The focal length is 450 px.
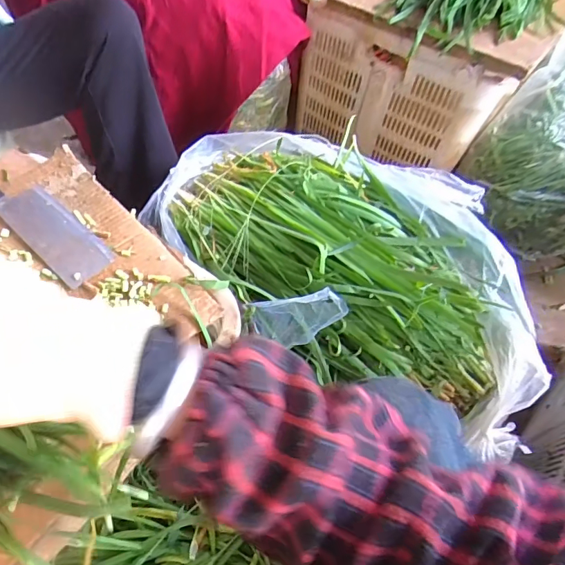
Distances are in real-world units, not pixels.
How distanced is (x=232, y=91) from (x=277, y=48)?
0.343 feet

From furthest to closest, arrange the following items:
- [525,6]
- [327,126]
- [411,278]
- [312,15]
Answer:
[327,126], [312,15], [525,6], [411,278]

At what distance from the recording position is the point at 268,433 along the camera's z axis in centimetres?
18.4

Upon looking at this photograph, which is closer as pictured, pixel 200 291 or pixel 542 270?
pixel 200 291

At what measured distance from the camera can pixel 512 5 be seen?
87.1cm

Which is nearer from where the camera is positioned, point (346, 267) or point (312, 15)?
point (346, 267)

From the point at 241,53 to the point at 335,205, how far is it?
1.253 ft

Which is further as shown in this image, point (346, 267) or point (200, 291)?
point (346, 267)

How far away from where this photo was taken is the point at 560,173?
94.8 centimetres

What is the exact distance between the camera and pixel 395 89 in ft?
3.219

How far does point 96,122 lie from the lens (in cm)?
74.6

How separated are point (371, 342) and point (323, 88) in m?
0.698

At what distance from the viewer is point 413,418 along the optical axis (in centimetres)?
40.1

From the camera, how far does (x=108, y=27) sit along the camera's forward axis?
0.678 meters

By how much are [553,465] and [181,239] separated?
22.65 inches

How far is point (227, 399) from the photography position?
18.1 centimetres

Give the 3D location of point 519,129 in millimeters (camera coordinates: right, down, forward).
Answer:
(417, -267, 968)

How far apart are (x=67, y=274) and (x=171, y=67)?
0.568 m

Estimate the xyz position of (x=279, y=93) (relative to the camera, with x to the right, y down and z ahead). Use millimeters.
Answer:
(-24, -388, 1033)

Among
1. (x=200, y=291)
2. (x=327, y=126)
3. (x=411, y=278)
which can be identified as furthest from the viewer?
(x=327, y=126)

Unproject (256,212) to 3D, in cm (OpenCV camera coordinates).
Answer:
(-4.5, -9.4, 66.2)

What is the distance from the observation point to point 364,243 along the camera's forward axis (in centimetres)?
63.4

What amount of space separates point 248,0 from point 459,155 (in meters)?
0.507
